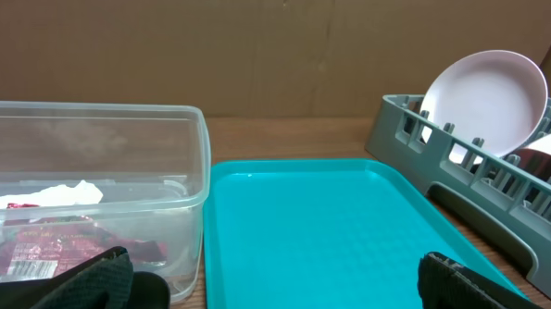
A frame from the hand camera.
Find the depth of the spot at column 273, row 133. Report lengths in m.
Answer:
Depth: 0.577 m.
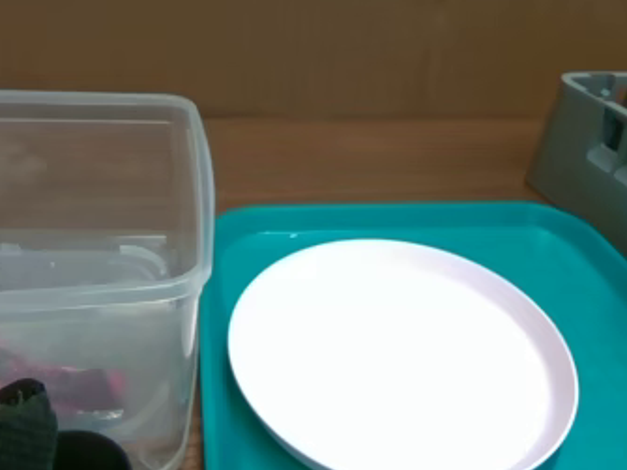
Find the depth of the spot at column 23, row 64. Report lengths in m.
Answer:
Depth: 0.544 m.
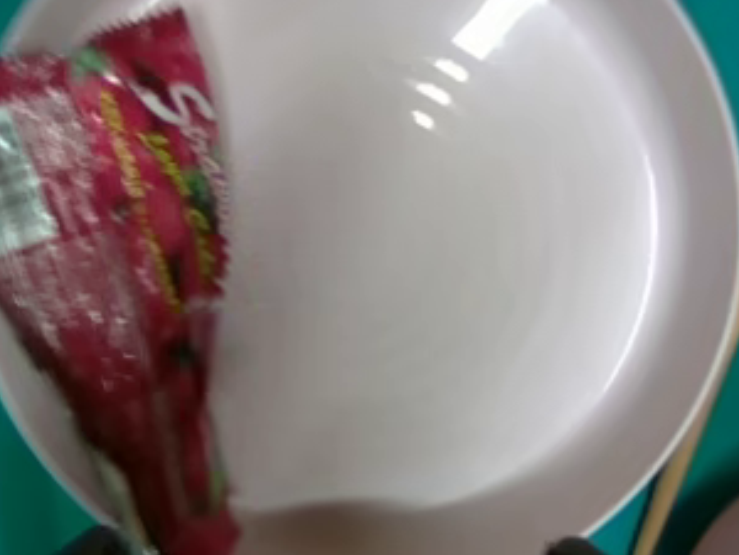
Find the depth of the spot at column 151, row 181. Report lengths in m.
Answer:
Depth: 0.175 m.
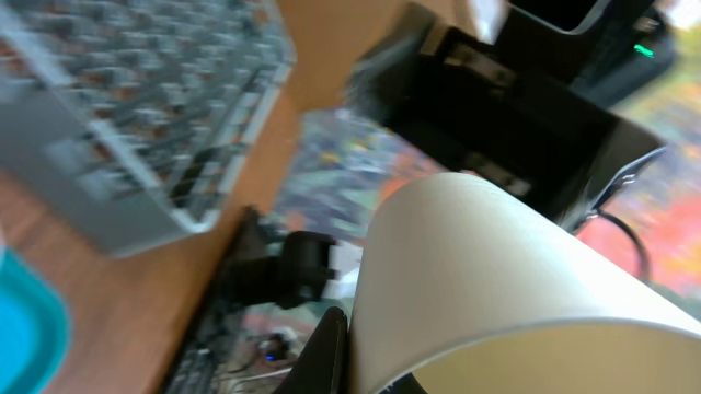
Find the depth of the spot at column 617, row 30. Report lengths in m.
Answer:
Depth: 0.161 m.
